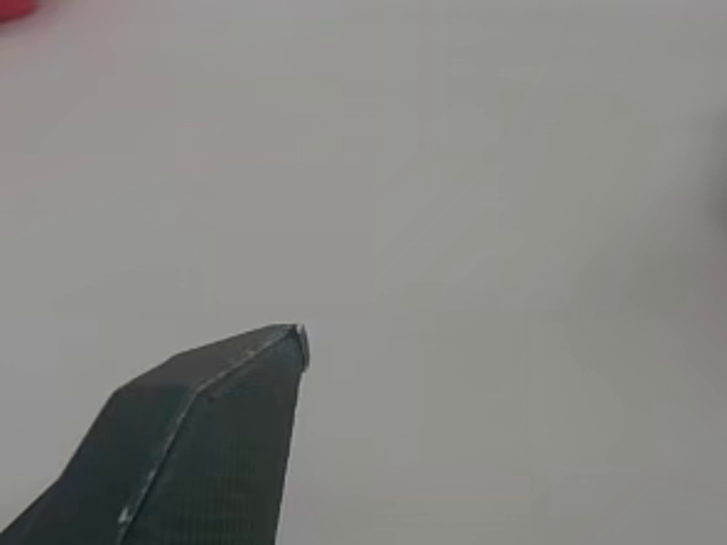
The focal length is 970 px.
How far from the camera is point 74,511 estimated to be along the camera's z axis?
0.221ft

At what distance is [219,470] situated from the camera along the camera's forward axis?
7.8 cm

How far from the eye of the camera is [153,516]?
6.8cm

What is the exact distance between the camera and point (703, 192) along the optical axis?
9.46 inches

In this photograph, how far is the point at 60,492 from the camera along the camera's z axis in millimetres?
69
